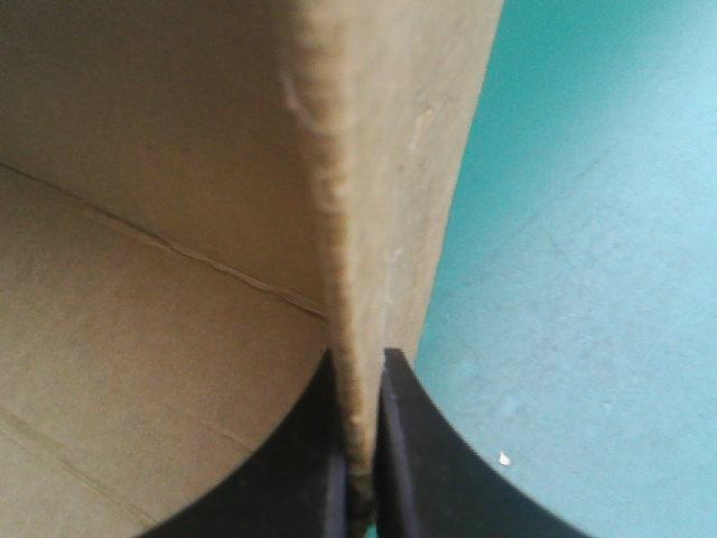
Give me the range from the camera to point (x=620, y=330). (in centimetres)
23.0 centimeters
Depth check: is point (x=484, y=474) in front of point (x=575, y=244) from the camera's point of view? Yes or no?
yes
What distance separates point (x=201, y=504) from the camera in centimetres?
6.5 centimeters
